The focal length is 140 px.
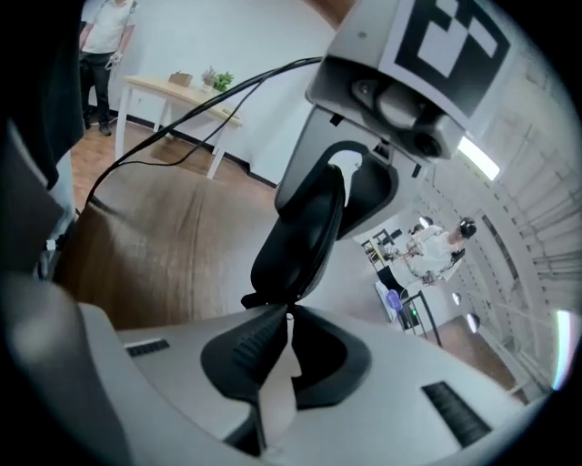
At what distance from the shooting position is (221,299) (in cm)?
17.0

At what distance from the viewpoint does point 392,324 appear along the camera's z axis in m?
0.531

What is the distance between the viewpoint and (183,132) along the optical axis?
1353mm

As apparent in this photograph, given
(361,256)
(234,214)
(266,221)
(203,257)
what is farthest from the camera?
(361,256)

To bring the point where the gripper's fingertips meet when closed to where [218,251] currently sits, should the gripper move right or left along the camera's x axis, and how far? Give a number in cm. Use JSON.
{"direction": "left", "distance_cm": 11.2}

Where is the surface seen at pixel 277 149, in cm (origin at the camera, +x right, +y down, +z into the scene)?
(-17.8, -119.9, 185.8)

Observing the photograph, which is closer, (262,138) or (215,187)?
(215,187)

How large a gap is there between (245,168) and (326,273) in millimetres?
2257

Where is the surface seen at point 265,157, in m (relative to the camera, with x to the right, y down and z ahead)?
(-0.360, -1.099, 1.916)

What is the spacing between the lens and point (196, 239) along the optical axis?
197mm

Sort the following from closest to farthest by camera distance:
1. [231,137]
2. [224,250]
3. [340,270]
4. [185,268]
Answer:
1. [185,268]
2. [224,250]
3. [340,270]
4. [231,137]

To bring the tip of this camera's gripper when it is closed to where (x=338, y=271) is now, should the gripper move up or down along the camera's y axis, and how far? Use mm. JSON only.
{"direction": "down", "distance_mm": 94}

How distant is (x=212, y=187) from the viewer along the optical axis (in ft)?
0.956

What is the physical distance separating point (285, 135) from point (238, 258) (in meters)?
2.020

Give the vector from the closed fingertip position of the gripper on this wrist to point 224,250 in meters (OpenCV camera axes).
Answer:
(-0.106, -0.018, 0.116)

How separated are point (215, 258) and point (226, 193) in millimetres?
179

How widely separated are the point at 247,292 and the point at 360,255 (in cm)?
78.4

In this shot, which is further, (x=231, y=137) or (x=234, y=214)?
(x=231, y=137)

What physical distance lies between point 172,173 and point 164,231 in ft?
0.492

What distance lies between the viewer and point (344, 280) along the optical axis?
454 millimetres

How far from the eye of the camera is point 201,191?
260 millimetres

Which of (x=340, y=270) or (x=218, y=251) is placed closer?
(x=218, y=251)

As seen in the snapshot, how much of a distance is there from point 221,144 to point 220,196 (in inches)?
81.29

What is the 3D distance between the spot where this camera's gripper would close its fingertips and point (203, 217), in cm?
21.0

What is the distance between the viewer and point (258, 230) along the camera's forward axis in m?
0.313

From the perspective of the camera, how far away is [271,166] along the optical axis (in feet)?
6.756

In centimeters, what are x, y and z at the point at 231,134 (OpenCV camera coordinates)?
(-84.7, -139.9, 166.3)
